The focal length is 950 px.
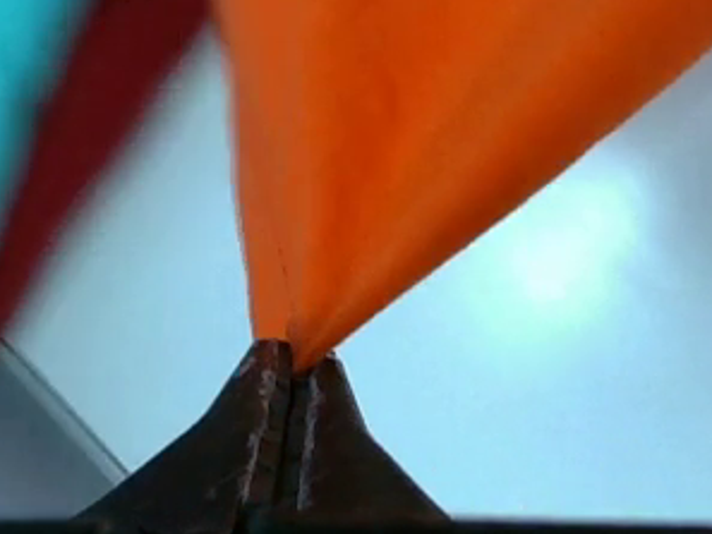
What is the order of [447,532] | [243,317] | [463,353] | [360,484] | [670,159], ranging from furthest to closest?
[243,317] → [463,353] → [670,159] → [360,484] → [447,532]

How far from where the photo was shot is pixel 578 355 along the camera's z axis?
14.33 inches

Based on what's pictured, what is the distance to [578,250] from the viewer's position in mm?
356

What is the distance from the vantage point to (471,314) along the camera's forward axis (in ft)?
1.240

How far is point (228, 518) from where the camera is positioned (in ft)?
0.269

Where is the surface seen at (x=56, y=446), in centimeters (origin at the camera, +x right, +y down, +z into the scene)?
(-15.6, 9.3, 48.5)

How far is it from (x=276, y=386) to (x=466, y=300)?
0.851 ft

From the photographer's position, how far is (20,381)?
1.598 ft

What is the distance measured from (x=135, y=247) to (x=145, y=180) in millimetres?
33

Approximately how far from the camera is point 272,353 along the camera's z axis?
140 mm

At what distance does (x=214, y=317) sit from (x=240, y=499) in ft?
1.127

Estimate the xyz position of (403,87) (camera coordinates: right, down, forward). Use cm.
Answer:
(1.1, -4.1, 21.4)

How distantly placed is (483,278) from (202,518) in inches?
11.74

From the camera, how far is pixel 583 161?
35.0cm

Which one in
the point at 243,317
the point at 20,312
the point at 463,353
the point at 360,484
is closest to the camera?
the point at 360,484

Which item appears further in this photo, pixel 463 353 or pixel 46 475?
pixel 46 475

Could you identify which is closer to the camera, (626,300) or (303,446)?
(303,446)

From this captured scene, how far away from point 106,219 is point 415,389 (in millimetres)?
166

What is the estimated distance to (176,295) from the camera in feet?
1.418

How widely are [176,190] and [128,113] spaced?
0.129ft

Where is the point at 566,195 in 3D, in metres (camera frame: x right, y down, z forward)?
(0.079, -0.027, 0.354)

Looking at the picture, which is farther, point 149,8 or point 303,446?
point 149,8

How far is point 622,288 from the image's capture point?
13.88 inches
